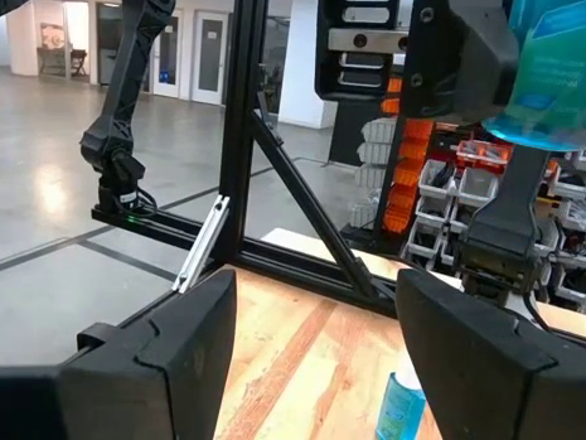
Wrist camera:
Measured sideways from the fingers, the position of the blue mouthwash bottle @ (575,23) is 7.5 cm right.
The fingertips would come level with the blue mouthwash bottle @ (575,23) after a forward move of 3.3 cm.
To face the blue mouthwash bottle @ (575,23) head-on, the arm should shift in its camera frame up.
